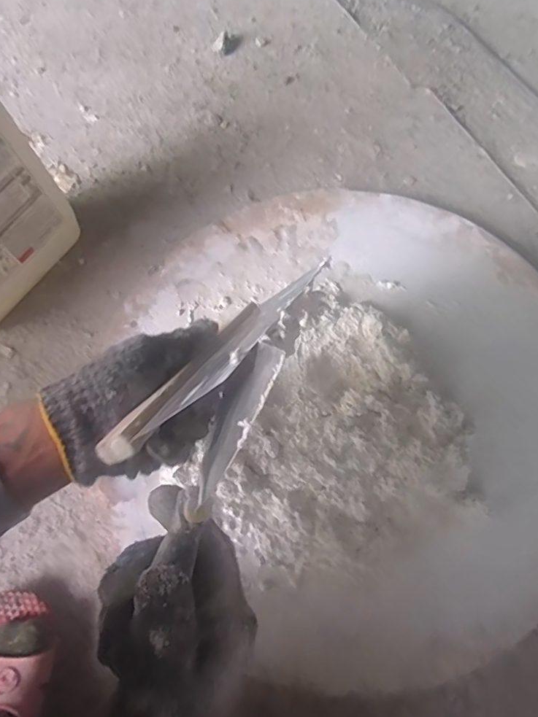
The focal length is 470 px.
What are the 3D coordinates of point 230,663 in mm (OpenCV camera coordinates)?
(-19, 155, 230)

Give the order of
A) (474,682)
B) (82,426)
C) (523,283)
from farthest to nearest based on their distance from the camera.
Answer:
(523,283)
(474,682)
(82,426)

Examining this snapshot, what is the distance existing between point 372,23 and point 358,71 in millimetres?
120

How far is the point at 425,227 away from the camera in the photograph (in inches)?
24.49

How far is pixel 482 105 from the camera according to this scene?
2.397 ft

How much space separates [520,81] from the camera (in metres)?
0.747

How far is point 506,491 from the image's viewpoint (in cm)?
48.5

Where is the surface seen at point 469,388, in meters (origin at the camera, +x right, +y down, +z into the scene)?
(0.233, 0.035, 0.527)

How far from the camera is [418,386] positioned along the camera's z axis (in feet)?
1.719

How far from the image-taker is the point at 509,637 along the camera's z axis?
1.467 ft

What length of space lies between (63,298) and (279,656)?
0.507 m

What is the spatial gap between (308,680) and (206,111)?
0.782 meters

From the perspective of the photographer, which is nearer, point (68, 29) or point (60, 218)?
point (60, 218)

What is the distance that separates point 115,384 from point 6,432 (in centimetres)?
7.6

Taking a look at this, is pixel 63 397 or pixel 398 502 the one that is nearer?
pixel 63 397

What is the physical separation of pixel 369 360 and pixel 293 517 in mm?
204

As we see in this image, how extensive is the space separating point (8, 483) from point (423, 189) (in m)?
0.629

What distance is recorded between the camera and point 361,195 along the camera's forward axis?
65.7 centimetres

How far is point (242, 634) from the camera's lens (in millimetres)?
240

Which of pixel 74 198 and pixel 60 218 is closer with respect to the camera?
pixel 60 218

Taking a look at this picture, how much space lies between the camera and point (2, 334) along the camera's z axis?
638 millimetres

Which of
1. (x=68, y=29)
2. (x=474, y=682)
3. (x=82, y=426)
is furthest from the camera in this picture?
(x=68, y=29)

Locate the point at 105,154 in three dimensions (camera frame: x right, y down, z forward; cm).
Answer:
(-24.4, -30.6, 73.3)
